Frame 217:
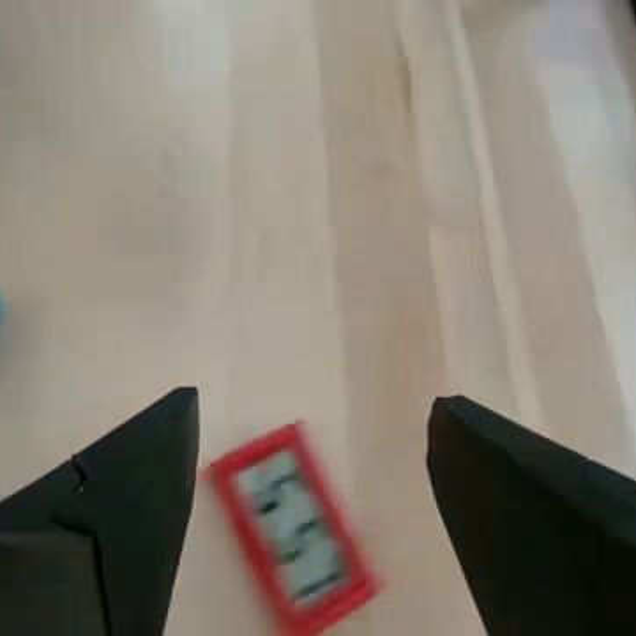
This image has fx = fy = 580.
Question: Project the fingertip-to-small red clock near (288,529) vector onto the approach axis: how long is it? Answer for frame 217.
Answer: roughly 57 millimetres

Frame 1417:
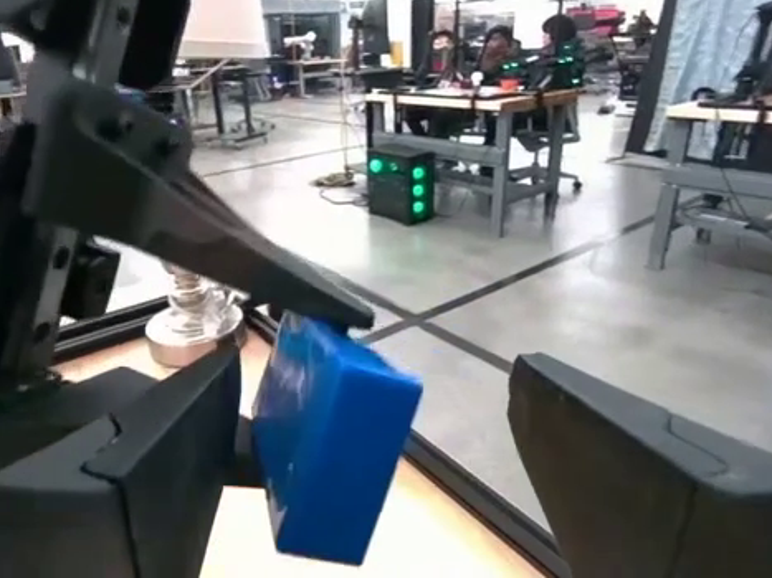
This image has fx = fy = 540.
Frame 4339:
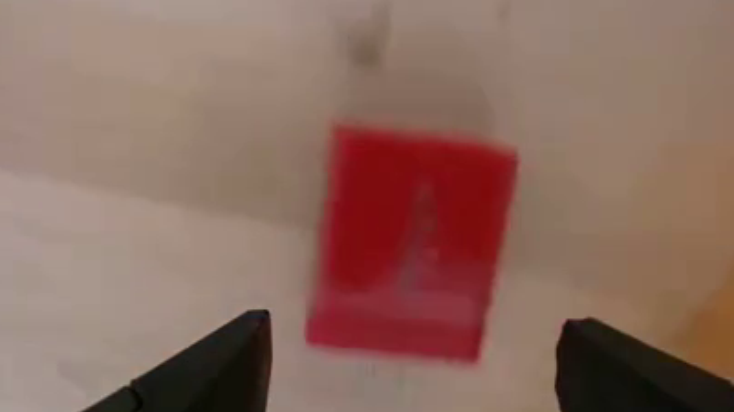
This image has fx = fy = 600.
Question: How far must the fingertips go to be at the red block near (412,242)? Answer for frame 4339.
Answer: roughly 36 millimetres

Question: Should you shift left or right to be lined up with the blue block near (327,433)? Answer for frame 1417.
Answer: left

